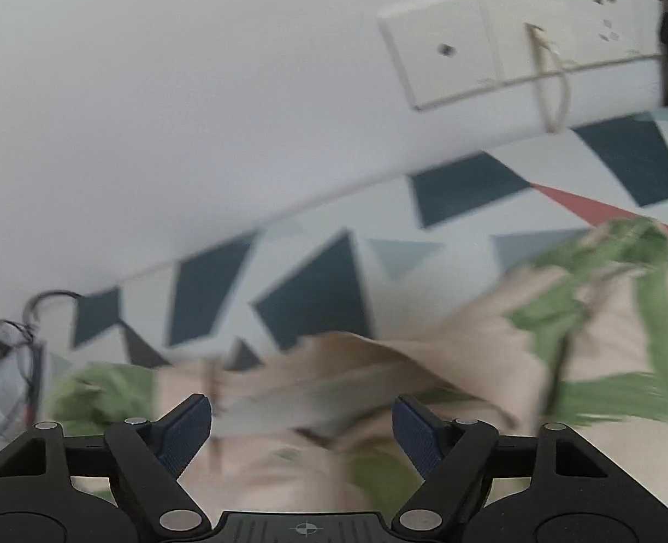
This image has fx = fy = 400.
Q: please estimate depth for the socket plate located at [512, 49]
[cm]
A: 30.6 cm.
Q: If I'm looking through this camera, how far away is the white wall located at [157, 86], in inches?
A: 12.4 in.
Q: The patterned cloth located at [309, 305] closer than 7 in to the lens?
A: No.
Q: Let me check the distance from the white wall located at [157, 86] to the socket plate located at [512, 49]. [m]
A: 0.314 m.
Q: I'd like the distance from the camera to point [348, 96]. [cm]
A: 34.4 cm.
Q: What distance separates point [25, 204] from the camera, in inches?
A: 14.8 in.
